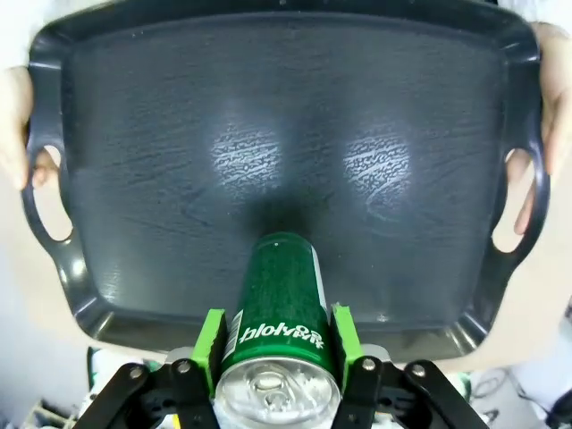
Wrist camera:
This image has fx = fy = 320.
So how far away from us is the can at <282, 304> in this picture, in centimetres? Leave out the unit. 13.0
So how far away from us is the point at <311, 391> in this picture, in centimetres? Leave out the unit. 9.7
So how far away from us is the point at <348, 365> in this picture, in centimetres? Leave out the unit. 9.7
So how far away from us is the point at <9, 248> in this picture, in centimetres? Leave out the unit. 50.6
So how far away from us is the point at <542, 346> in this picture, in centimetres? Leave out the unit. 52.1
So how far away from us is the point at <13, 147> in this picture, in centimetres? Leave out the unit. 17.9
